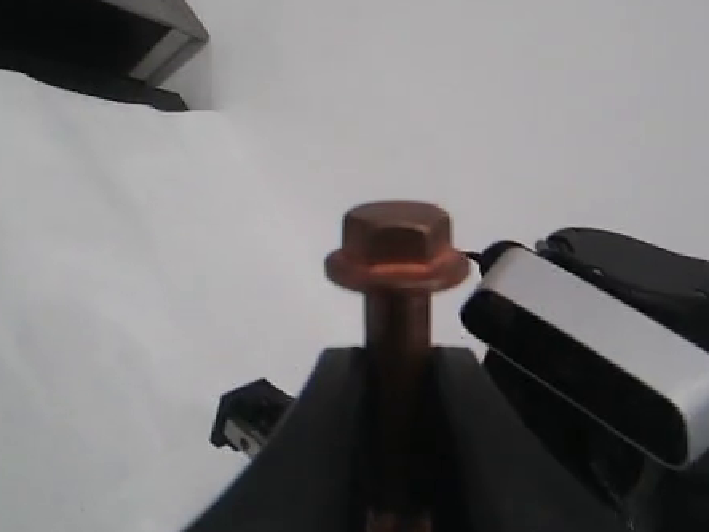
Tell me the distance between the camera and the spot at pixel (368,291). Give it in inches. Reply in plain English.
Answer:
Estimated at 4.0 inches.
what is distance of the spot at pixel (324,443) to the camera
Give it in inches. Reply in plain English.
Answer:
3.5 inches, roughly.
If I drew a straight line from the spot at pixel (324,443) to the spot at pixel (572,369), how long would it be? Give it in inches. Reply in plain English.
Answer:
~5.5 inches
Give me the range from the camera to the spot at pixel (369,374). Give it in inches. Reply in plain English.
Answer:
About 4.2 inches from the camera.
